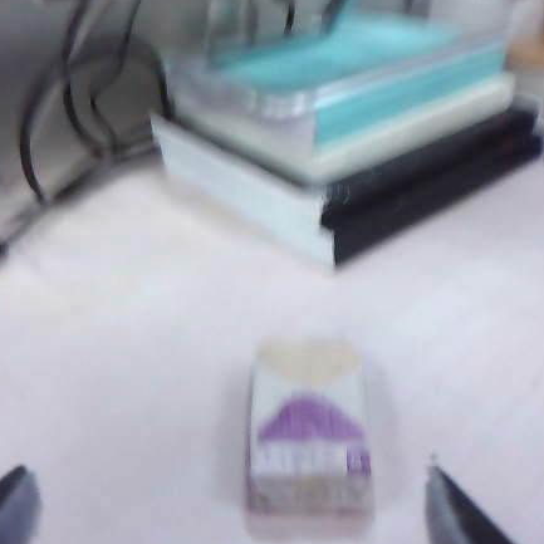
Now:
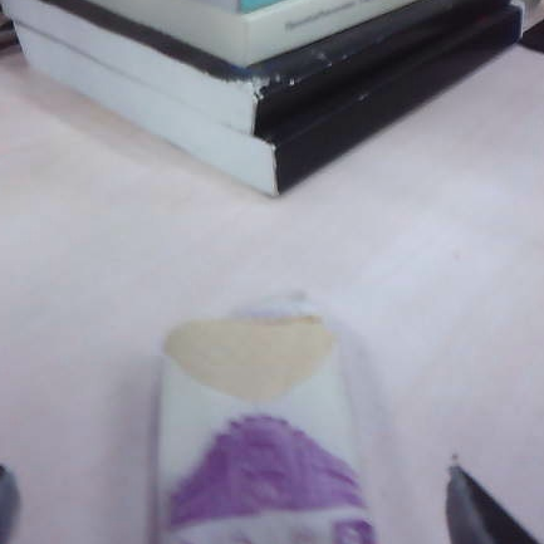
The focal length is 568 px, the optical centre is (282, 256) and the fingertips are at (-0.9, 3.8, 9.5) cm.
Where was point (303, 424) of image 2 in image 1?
[334, 398]
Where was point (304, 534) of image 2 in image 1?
[329, 451]
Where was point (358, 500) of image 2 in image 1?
[362, 440]
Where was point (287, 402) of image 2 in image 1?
[327, 387]
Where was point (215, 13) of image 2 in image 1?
[297, 151]
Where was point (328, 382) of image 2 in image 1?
[353, 380]
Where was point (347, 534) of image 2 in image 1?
[354, 455]
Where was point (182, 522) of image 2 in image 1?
[264, 441]
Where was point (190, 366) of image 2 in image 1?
[272, 363]
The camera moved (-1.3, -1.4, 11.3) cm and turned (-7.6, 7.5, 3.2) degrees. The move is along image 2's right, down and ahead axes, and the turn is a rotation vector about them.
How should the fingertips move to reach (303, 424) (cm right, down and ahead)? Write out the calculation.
Match in image 1: (334, 398)
Lens distortion: small
With the camera's turn undone = (334, 398) rotated by (7.6, -7.5, -3.2) degrees = (265, 319)
Disparity in y = 319 - 424 = -105 px
Pixels from centre = 319 - 256 = 63 px
Depth = (focal length * move down - pixels from centre * move ahead) / disparity = (568 * (-1.4) - 63 * 11.3) / (-105) = (-795.2 - 711.9) / (-105) = -1507.1 / (-105) = 14.4 cm
Right of the camera = (x - centre x) * depth / focal length = (303 - 282) * 14.4 / 568 = 0.5 cm
Down from the camera = (y - centre y) * depth / focal length = (424 - 256) * 14.4 / 568 = 4.3 cm
Offset = (right, down, depth) - fingertips = (0.5, 4.3, 14.4) - (-0.9, 3.8, 9.5) = (1.4, 0.5, 4.9) cm
Between the fingers? no
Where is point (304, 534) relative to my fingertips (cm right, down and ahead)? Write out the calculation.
Match in image 1: (329, 451)
Lens distortion: small
With the camera's turn undone = (329, 451) rotated by (7.6, -7.5, -3.2) degrees = (262, 369)
Disparity in y = 369 - 534 = -165 px
Pixels from centre = 369 - 256 = 113 px
Depth = (focal length * move down - pixels from centre * move ahead) / disparity = (568 * (-1.4) - 113 * 11.3) / (-165) = (-795.2 - 1276.9) / (-165) = -2072.1 / (-165) = 12.6 cm
Right of the camera = (x - centre x) * depth / focal length = (304 - 282) * 12.6 / 568 = 0.5 cm
Down from the camera = (y - centre y) * depth / focal length = (534 - 256) * 12.6 / 568 = 6.2 cm
Offset = (right, down, depth) - fingertips = (0.5, 6.2, 12.6) - (-0.9, 3.8, 9.5) = (1.4, 2.4, 3.1) cm
Between the fingers? no
